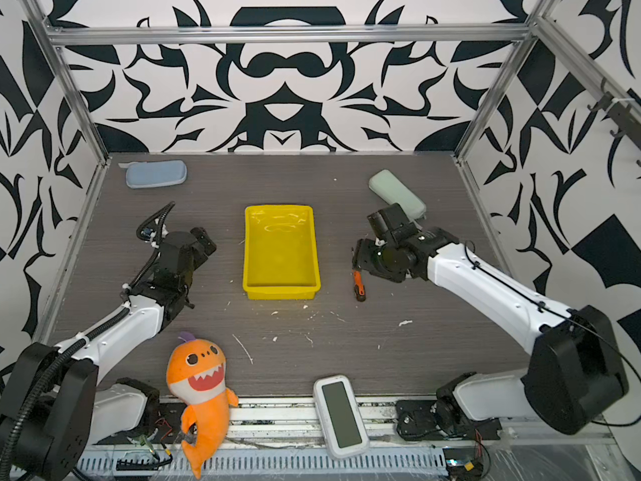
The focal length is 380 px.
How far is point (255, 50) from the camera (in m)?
1.016
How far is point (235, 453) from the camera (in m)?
0.724
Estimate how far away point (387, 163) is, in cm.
125.0
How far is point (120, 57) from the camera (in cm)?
102.5
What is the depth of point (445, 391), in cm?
66.8
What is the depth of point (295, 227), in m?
1.061
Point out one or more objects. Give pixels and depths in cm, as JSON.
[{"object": "yellow plastic bin", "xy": [281, 261], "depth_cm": 99.3}, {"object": "blue glasses case", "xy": [155, 173], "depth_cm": 114.6}, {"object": "white digital timer", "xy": [346, 435], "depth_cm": 70.0}, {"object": "aluminium frame rail", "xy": [52, 35], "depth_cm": 93.9}, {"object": "orange shark plush toy", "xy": [196, 371], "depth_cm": 73.8}, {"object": "white slotted cable duct", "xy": [177, 464], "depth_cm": 71.3}]
